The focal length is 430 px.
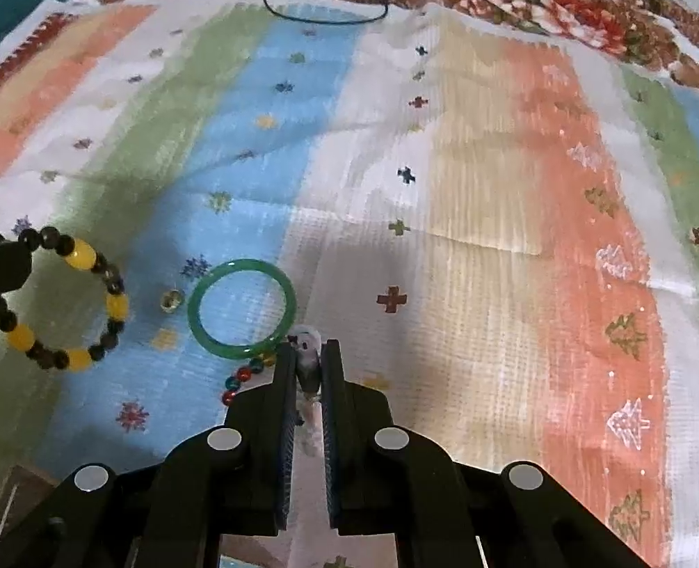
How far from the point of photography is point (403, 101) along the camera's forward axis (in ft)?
1.324

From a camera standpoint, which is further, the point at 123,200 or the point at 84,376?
the point at 123,200

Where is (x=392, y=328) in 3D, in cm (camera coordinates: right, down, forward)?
(2.8, 2.8, 27.5)

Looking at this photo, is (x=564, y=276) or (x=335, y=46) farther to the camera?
(x=335, y=46)

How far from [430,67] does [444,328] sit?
320 millimetres

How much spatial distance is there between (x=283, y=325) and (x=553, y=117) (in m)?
0.370

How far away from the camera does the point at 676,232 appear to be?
13.47 inches

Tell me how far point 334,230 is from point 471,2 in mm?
512

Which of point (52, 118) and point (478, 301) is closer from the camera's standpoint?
point (478, 301)

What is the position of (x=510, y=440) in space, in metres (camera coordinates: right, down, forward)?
(0.100, 0.097, 0.239)

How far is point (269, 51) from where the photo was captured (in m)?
0.451

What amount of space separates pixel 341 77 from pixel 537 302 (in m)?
0.306

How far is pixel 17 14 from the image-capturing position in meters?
0.491

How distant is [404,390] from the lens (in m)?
0.254

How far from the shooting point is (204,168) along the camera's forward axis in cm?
34.7

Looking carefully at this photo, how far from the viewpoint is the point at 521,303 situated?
28.8 cm

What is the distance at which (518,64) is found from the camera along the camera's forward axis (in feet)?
1.542
